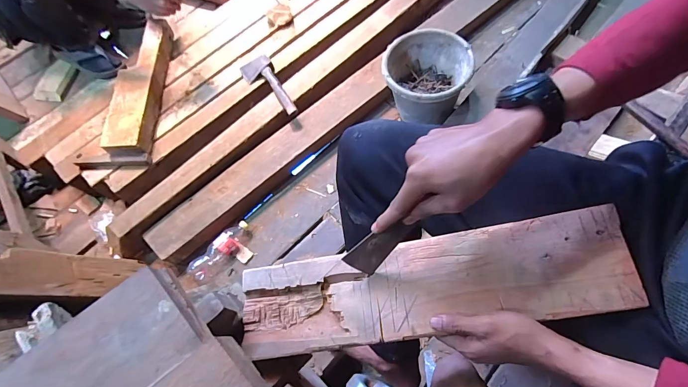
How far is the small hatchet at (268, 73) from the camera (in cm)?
115.2
